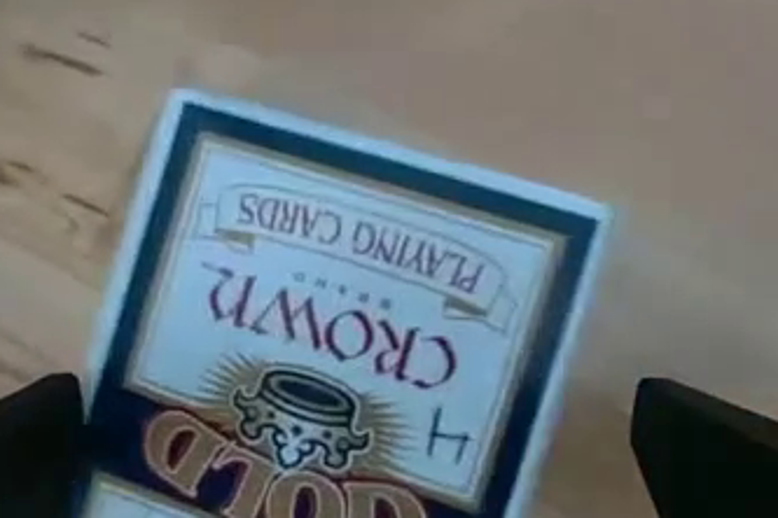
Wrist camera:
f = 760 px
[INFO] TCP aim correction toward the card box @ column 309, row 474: 8 mm left, then 0 mm down
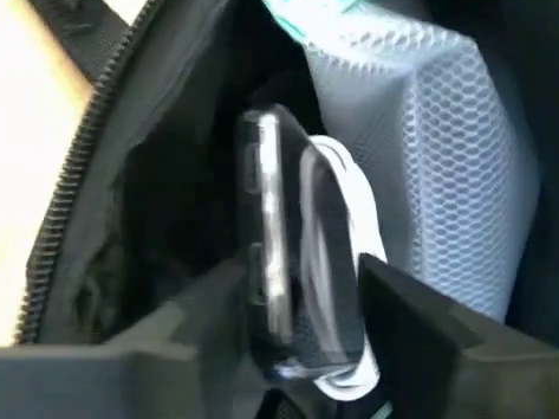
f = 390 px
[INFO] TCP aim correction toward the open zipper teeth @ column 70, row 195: 57 mm left, then 26 mm up
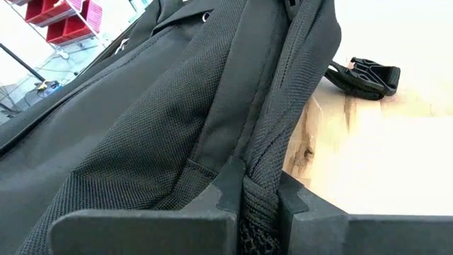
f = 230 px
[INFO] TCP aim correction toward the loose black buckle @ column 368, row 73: 102 mm right, then 35 mm up
